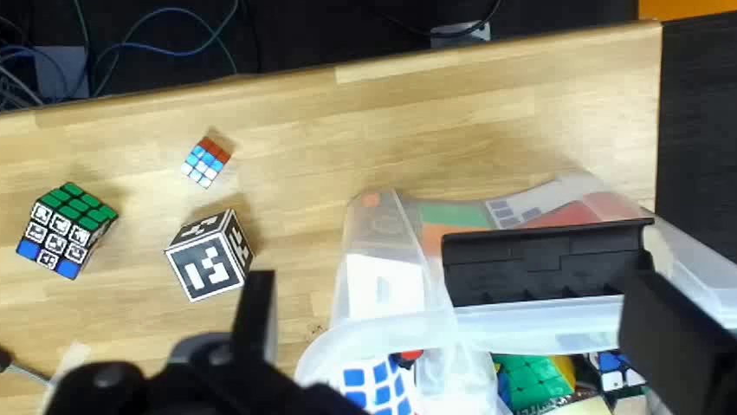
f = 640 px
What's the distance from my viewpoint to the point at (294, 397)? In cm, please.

9

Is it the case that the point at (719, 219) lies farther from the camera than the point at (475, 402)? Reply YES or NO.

YES

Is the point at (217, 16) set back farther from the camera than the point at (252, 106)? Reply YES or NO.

YES

